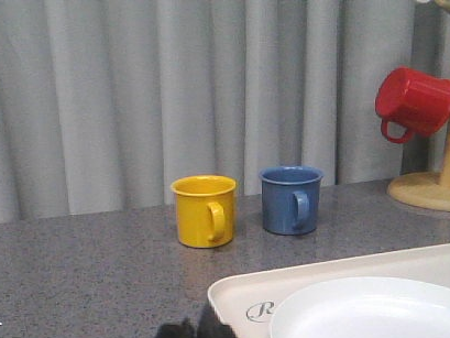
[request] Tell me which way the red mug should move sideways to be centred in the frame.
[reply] Left.
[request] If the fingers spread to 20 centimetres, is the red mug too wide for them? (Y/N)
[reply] N.
